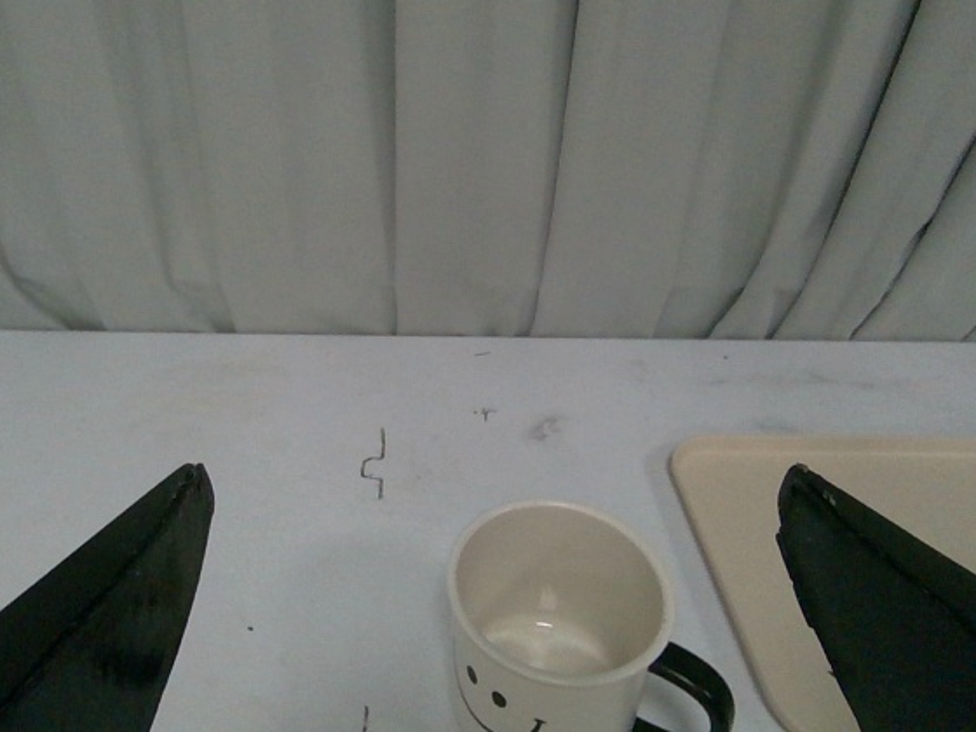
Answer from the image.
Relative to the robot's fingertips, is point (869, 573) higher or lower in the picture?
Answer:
Point (869, 573) is lower in the picture.
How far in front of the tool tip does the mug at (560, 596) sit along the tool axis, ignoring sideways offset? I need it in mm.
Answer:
Close to 163 mm.
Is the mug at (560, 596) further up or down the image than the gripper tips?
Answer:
The mug at (560, 596) is further down in the image.
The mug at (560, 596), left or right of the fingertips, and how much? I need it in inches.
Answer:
2.6 in right, approximately.
